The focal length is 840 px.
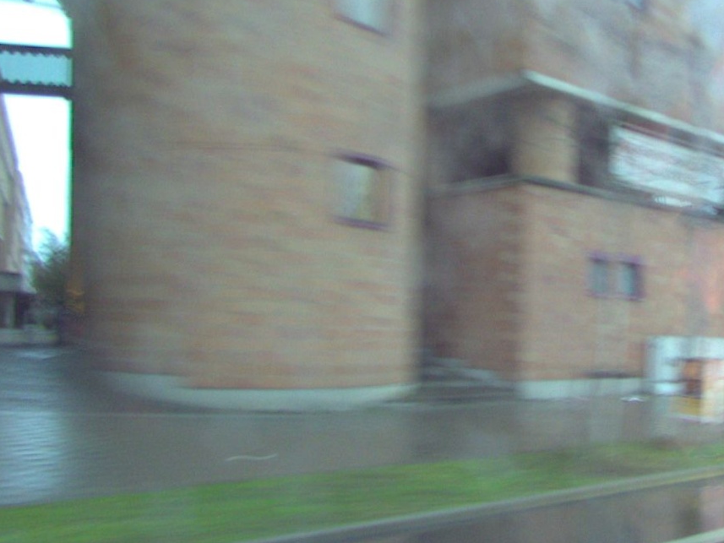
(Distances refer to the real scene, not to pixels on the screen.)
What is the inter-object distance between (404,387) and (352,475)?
22.7 feet

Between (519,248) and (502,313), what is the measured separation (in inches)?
53.9

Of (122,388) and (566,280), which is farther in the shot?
(566,280)

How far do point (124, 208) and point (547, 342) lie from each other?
8.66 m

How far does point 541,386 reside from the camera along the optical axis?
56.6ft

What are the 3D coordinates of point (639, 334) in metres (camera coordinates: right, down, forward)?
(6.58, 1.43, 19.33)

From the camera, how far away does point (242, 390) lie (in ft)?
45.1

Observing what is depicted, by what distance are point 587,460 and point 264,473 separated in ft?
12.5

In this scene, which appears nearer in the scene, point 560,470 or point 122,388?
point 560,470

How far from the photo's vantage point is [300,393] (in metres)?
13.9

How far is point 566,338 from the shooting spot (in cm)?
1773

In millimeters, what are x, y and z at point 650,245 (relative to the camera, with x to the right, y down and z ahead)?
(6937, -628, 19668)

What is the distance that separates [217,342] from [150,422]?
235cm

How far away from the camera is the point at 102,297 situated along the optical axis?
1514 centimetres

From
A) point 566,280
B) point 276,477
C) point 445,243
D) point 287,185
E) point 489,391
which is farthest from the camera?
point 445,243

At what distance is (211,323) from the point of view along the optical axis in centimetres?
1384

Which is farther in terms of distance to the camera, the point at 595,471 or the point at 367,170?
the point at 367,170

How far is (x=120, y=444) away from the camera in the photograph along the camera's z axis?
987cm

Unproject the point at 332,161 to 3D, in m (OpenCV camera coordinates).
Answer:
(-0.46, -1.76, 14.35)

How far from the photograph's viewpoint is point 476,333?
1821 cm

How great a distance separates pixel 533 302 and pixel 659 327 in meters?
4.62

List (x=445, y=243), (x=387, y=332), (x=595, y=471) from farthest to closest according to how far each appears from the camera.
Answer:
1. (x=445, y=243)
2. (x=387, y=332)
3. (x=595, y=471)

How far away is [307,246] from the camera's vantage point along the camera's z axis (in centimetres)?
1408
